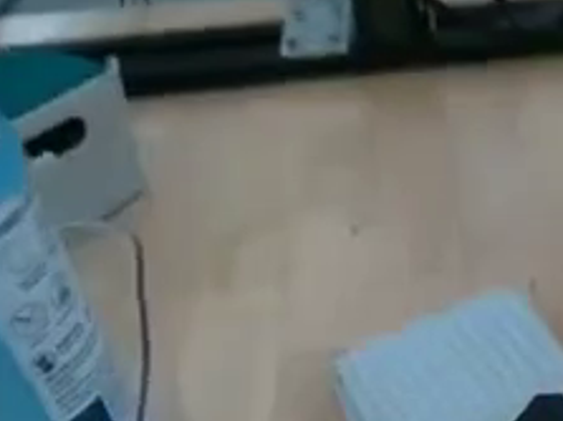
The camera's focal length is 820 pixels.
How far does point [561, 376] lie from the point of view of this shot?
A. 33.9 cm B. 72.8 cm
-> A
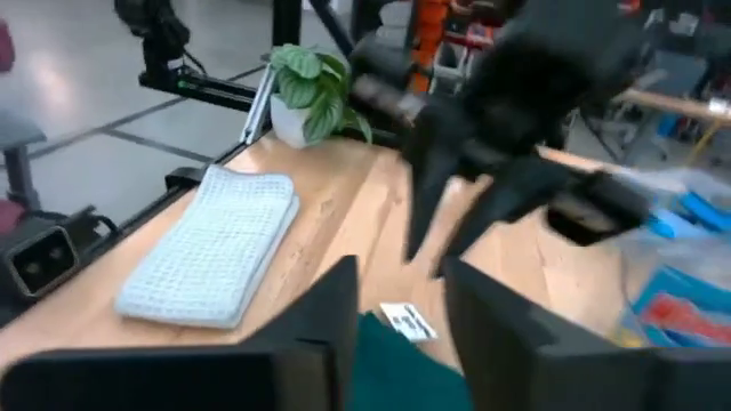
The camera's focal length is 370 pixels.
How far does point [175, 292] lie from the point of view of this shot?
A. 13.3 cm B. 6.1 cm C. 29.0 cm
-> C
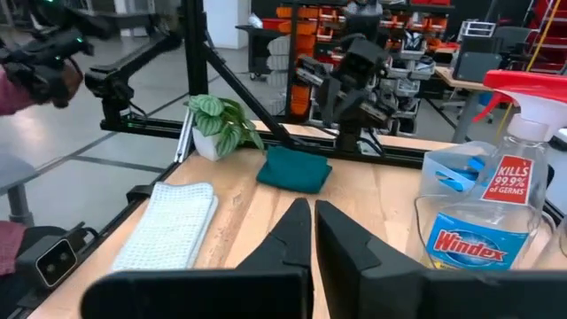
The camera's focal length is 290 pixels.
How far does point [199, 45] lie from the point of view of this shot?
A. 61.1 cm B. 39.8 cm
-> A
